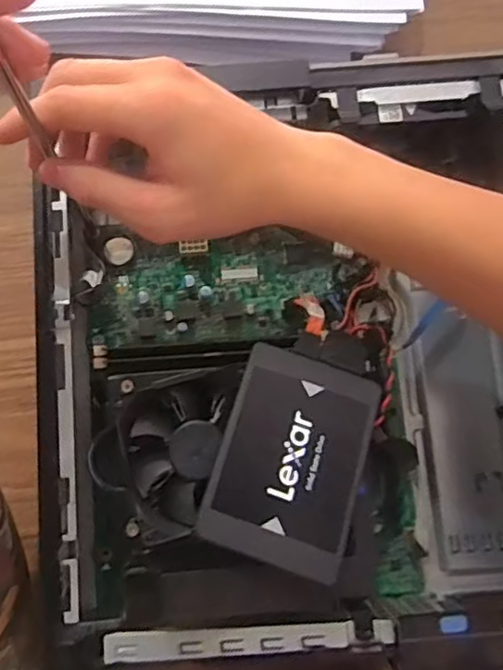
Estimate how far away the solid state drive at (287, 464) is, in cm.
30.8
